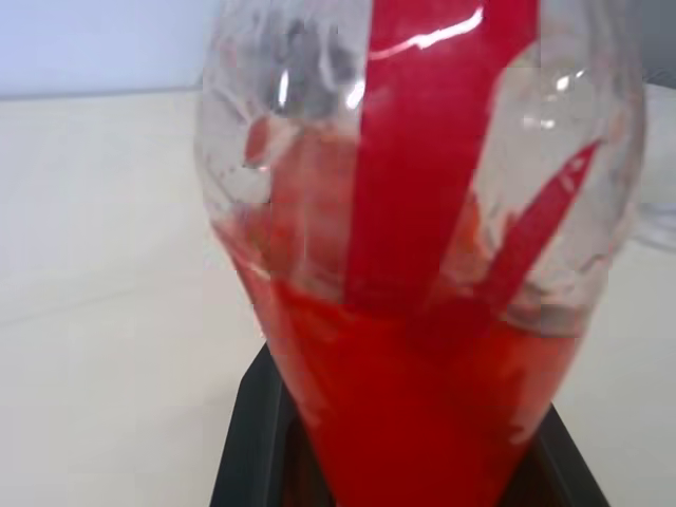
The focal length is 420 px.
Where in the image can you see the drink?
(424,411)

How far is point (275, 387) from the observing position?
6.7 centimetres

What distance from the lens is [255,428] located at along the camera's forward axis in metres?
0.062

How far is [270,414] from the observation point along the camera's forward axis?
63 mm

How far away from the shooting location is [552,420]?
0.070 m

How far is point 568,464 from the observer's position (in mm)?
64
